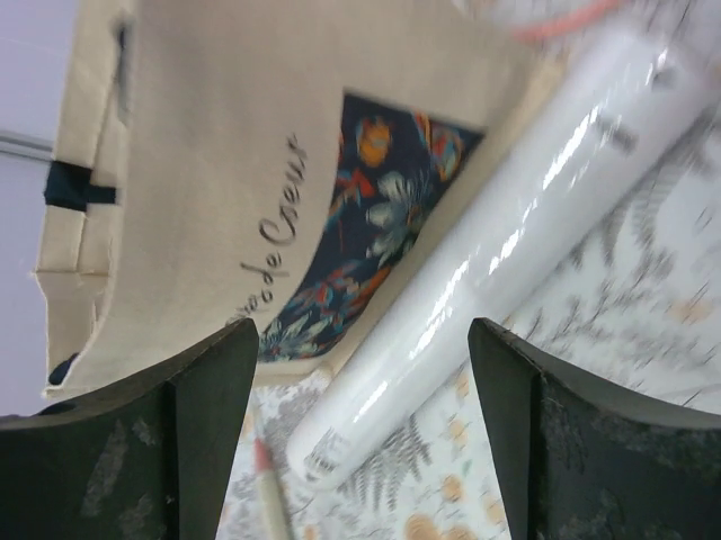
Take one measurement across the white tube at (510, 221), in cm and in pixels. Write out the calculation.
Real size ≈ 38.9 cm
Edge pixels: (287, 455), (674, 51)
Size in the image = sqrt((674 - 287)^2 + (455 - 51)^2) = 559 px
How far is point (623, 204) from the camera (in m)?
0.25
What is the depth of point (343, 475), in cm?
37.7
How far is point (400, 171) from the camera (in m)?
0.26
